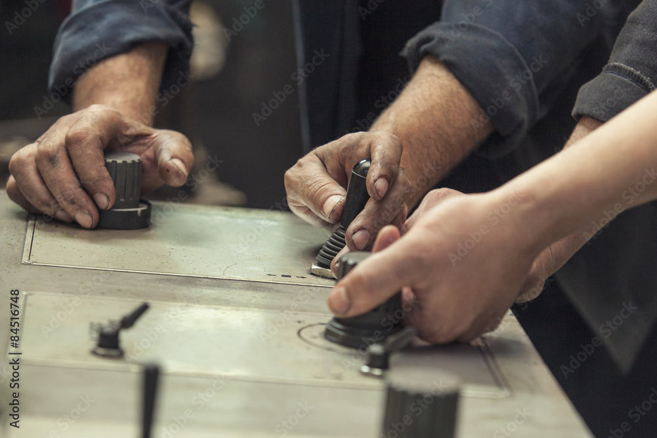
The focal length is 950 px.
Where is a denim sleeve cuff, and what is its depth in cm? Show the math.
Pixel: (485, 78)
Endpoints: (434, 23), (530, 127)
Span in the image = √((530 − 434)² + (127 − 23)²) = 142 px
Actual span ≈ 14.5 cm
Depth = focal length × actual span ÷ span in the image = 950 × 14.5 ÷ 142 = 97.0 cm
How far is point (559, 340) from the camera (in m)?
1.020
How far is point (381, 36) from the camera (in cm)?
120.7
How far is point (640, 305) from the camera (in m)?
0.917
